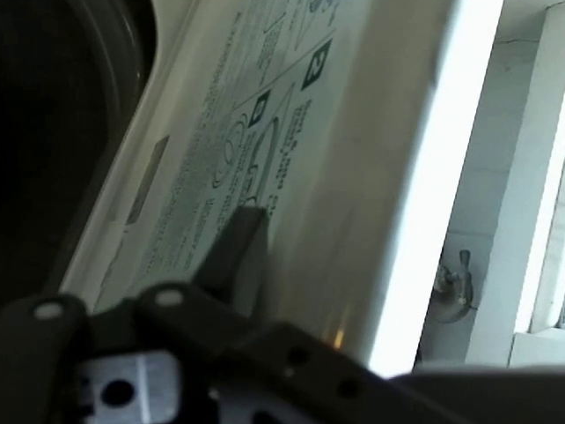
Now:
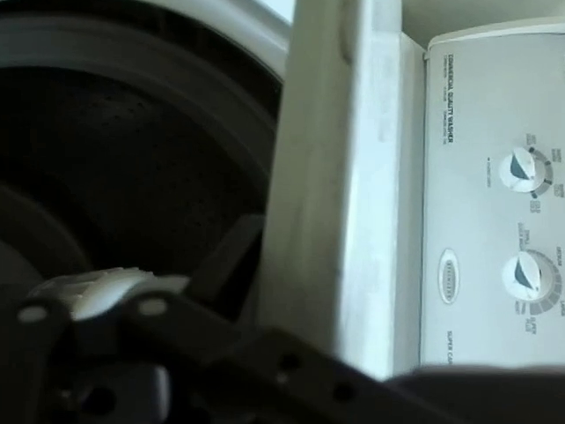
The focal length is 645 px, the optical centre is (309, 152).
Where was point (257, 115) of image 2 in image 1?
out of view
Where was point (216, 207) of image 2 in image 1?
[79, 49]
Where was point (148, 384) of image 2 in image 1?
on the gripper
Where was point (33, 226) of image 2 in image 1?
out of view
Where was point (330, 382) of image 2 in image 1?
on the gripper
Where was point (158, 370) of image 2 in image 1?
on the gripper
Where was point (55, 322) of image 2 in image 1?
on the gripper
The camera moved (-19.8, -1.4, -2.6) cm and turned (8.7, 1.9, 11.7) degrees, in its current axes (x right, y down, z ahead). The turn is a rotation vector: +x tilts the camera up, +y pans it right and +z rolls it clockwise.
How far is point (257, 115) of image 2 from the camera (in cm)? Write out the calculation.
Same point in image 1: out of view, so can't triangulate
Depth ≈ 59.8 cm
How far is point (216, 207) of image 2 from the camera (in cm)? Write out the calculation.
Same point in image 1: (79, 49)
Lens distortion: small
Without the rotation = (79, 49) rotated by (-8.7, -1.9, -11.7) degrees = (50, 197)
Parallax in x = 50 - 216 = -166 px
Pixels from centre = 50 - 309 = -259 px
Depth = (focal length · move right - pixels from centre · move ahead) / parallax = (645 · (-19.8) - (-259) · (-2.6)) / (-166) = (-12771 - 673.4) / (-166) = -13444.4 / (-166) = 81.0 cm
